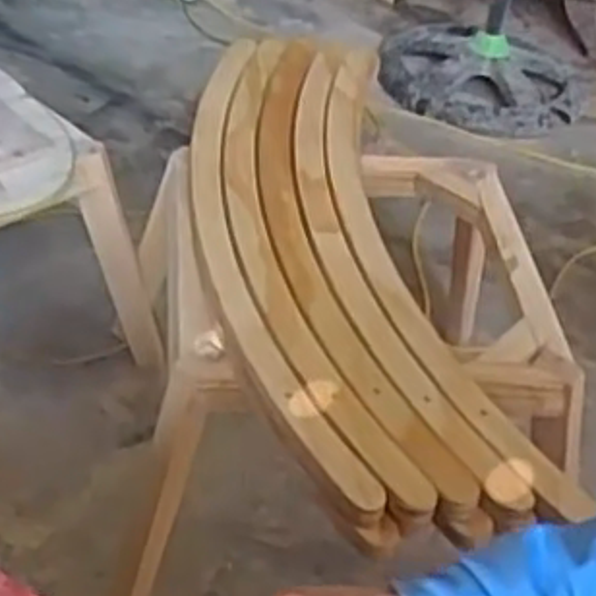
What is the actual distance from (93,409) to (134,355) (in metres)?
0.125

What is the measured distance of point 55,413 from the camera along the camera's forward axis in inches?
66.18

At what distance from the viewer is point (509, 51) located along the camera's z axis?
267.4cm

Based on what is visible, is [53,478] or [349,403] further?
[53,478]

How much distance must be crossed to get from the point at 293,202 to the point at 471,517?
497 mm

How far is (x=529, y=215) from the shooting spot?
7.352 ft

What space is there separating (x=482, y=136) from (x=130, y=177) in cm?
79.7

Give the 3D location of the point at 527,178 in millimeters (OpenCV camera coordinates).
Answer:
(480, -250, 2367)

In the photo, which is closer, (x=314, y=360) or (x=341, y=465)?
(x=341, y=465)

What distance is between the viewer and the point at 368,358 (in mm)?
1165

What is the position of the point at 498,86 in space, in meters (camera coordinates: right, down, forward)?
(0.461, -0.489, 2.598)

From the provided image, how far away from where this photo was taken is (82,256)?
6.231 feet

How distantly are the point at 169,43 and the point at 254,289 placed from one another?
1557 millimetres

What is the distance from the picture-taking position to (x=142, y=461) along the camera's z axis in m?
1.555

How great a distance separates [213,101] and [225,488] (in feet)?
1.800

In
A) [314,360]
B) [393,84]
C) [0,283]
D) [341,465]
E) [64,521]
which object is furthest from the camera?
[393,84]

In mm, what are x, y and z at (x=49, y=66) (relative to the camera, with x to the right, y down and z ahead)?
(-558, -519, 2492)

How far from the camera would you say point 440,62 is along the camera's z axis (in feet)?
8.533

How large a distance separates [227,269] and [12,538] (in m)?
0.512

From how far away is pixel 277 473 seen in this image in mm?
1586

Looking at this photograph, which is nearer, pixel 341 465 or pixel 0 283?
pixel 341 465

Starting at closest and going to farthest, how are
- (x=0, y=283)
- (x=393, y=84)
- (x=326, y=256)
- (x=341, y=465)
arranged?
(x=341, y=465), (x=326, y=256), (x=0, y=283), (x=393, y=84)

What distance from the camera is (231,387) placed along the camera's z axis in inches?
47.83
